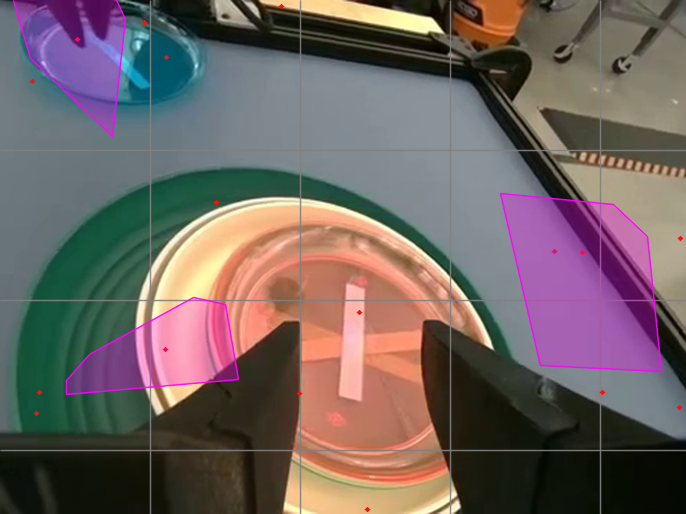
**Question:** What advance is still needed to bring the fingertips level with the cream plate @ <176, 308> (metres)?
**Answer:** Around 0.104 meters

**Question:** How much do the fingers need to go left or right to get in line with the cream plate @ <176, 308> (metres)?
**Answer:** Left 0.076 meters

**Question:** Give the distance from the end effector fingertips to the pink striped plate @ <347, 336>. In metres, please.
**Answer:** Around 0.147 meters

